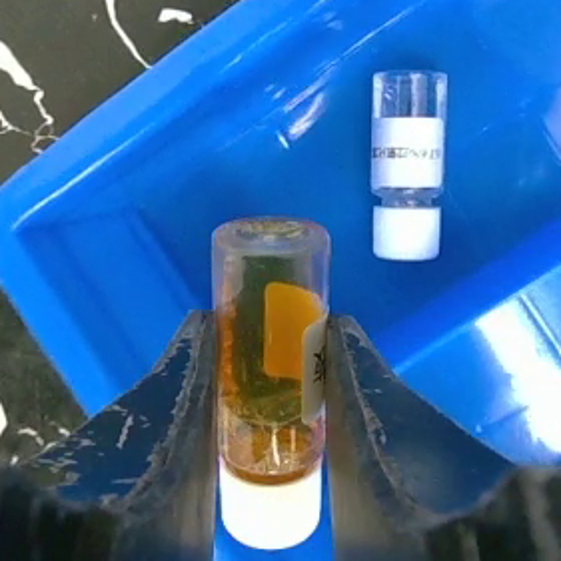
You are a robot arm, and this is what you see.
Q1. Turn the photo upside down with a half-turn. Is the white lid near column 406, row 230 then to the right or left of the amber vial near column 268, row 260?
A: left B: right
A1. A

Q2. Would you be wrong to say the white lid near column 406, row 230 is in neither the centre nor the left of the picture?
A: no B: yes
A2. A

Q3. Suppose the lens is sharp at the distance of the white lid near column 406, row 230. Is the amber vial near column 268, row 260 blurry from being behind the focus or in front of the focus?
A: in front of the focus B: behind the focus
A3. A

